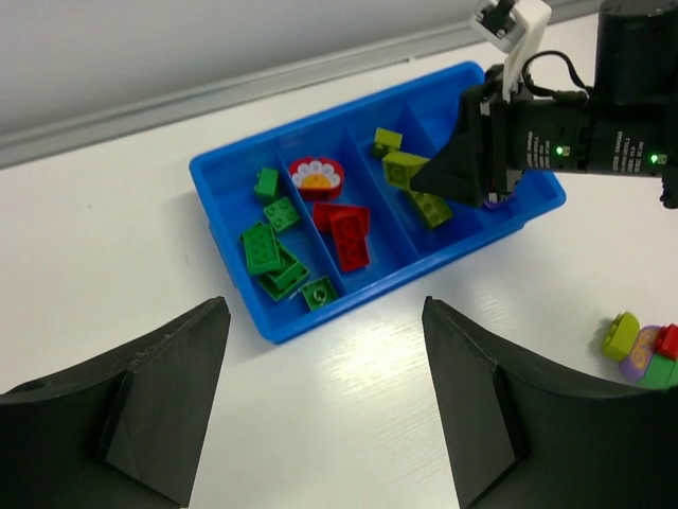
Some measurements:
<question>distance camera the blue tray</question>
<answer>19.9 inches.</answer>
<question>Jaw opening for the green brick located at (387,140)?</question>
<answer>1.2 inches.</answer>
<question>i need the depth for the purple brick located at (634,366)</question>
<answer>17.1 inches.</answer>
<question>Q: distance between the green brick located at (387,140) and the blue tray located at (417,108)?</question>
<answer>2.4 inches.</answer>
